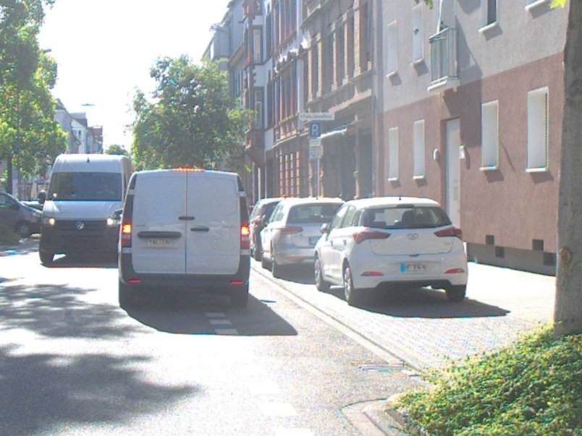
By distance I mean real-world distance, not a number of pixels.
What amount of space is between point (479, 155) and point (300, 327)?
11801mm

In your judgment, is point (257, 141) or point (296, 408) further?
point (257, 141)

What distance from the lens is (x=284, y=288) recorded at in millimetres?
20636

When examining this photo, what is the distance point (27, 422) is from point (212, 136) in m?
46.4

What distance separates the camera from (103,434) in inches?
303

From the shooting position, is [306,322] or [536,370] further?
[306,322]

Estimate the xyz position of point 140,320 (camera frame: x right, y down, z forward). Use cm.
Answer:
(-191, 124, 1474)

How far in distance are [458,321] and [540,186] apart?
7.61m

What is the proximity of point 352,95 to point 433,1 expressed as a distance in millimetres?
32731

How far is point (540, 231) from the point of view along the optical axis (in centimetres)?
2176

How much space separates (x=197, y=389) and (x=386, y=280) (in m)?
7.30

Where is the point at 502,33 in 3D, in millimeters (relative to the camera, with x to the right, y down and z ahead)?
(4173, -3490, 23689)

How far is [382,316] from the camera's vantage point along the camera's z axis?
50.9 ft

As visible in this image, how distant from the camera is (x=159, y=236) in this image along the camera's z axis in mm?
16008

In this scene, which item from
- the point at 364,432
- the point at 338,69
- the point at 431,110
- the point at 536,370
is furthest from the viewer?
the point at 338,69

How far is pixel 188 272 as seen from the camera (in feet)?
52.6

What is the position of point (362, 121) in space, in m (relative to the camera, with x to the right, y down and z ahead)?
(2.25, -2.94, 37.87)

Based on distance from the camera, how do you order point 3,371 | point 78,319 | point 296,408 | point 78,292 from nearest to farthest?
point 296,408
point 3,371
point 78,319
point 78,292

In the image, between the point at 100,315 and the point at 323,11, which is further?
the point at 323,11

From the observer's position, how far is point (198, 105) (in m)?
54.0

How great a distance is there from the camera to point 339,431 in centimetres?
807

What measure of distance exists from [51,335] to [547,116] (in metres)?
12.0

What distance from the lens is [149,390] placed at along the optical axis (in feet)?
31.0
